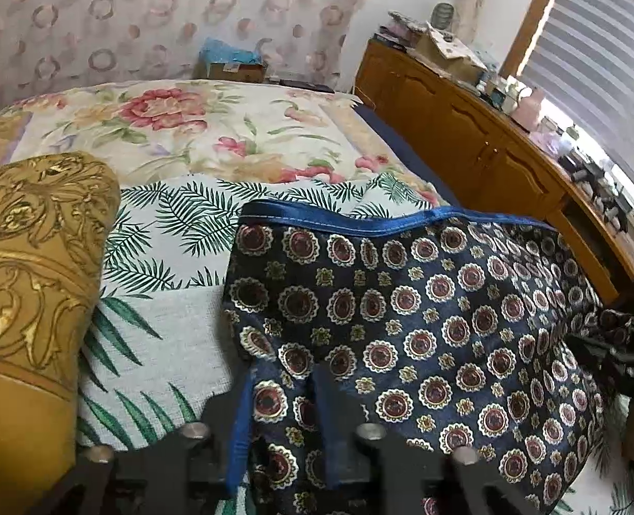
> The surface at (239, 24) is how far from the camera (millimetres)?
It's 1371mm away.
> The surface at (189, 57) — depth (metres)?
1.400m.
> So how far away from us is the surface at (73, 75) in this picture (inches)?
The camera is 43.5in from the surface at (73, 75).
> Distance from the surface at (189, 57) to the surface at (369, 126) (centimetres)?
Just about 112.2cm.
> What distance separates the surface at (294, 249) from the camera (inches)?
Roughly 4.9in from the viewpoint.
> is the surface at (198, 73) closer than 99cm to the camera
Nope
